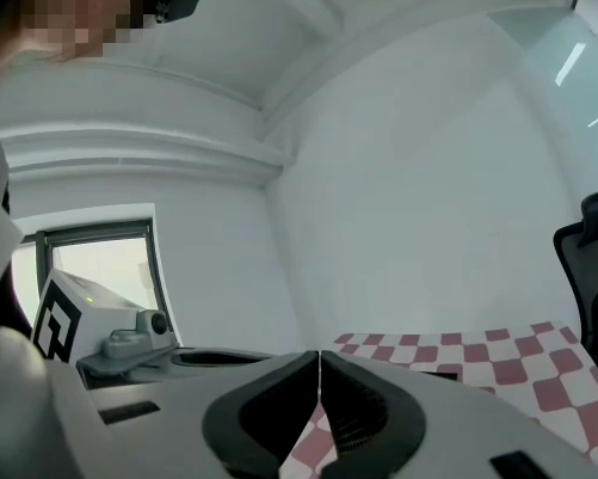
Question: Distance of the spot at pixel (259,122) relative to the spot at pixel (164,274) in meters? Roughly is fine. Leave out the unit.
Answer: 1.9

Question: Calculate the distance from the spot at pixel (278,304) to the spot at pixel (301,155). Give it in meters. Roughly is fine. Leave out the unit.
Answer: 1.3

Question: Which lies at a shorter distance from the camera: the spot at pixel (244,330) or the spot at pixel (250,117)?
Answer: spot at pixel (244,330)

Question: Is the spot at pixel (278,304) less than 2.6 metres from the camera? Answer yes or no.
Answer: yes

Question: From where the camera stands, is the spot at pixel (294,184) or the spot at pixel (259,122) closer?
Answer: spot at pixel (294,184)

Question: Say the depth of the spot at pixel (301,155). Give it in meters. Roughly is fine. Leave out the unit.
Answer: 1.5

